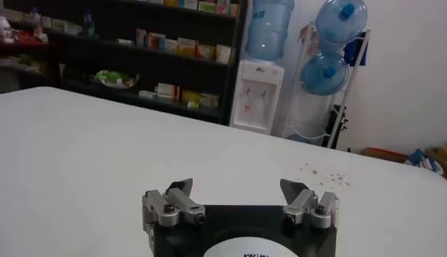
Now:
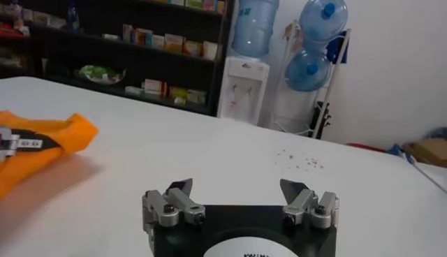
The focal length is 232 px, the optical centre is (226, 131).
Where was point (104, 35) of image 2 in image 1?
[118, 41]
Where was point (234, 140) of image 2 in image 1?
[252, 153]
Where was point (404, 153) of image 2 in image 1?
[427, 159]
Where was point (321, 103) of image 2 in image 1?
[338, 107]
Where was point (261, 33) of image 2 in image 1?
[275, 35]
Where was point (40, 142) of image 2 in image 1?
moved
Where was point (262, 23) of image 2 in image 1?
[276, 26]
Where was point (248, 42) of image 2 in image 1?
[263, 45]
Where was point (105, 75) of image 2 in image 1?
[119, 79]
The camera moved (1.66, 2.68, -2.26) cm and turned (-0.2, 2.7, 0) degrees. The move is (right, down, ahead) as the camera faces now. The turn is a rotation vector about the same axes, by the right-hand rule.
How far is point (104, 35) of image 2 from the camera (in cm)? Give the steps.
In image 1: (118, 41)
Lens distortion: small
With the camera's turn undone = (118, 41) rotated by (0.2, -2.7, 0) degrees = (104, 38)
Parallax in y = 38 - 35 = 3 px, too small to triangulate
Depth by eye ≈ 178.8 cm
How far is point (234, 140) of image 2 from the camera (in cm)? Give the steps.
In image 1: (252, 153)
Lens distortion: small
With the camera's turn undone = (252, 153) rotated by (0.2, -2.7, 0) degrees = (241, 152)
Parallax in y = 152 - 140 = 12 px
Pixels from centre = 152 - 131 = 21 px
Depth = (focal length × move down - pixels from centre × move ahead) / parallax = (232 × 2.68 - 21 × (-2.26)) / 12 = (621.76 - (-47.46)) / 12 = 669.22 / 12 = 55.8 cm
